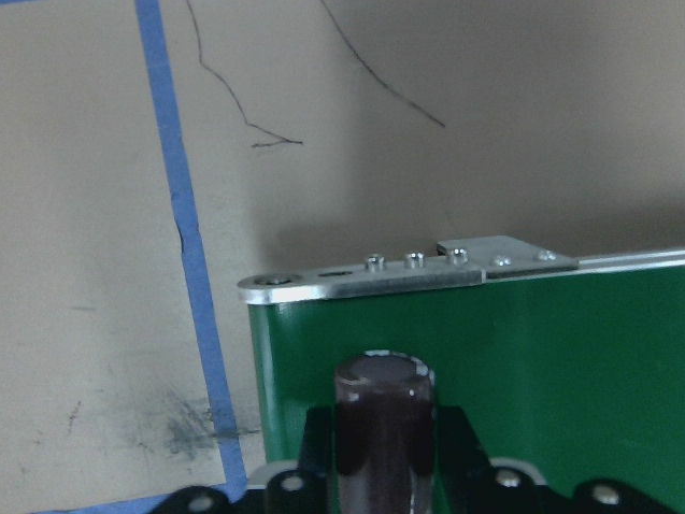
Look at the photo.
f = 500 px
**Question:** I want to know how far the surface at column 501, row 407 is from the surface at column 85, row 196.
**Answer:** 195 millimetres

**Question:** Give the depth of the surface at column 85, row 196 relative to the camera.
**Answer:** 224 millimetres

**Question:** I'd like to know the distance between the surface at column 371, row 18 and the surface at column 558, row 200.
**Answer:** 120 millimetres

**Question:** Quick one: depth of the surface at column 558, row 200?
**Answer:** 236 millimetres

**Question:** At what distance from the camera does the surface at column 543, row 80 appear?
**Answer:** 227 millimetres

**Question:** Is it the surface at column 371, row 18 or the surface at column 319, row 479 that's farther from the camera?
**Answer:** The surface at column 371, row 18

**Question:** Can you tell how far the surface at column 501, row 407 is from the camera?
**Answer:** 172 millimetres

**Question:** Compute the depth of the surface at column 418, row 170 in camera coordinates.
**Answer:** 230 millimetres

